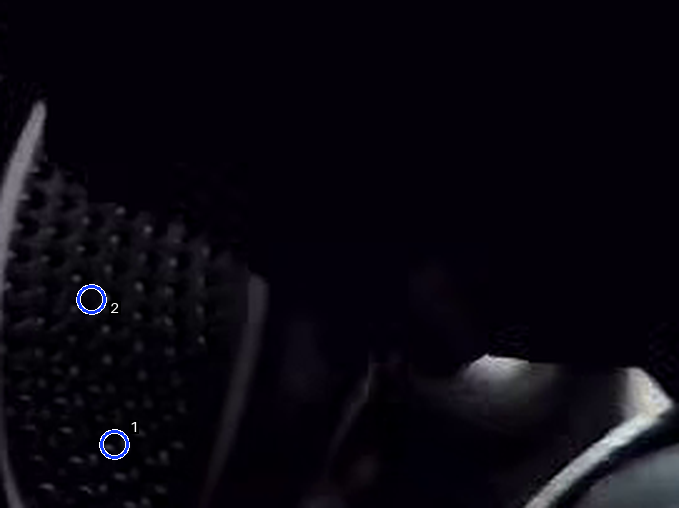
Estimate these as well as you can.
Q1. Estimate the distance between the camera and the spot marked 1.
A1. That's 0.409 m.

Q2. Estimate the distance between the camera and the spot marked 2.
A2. 0.416 m from the camera.

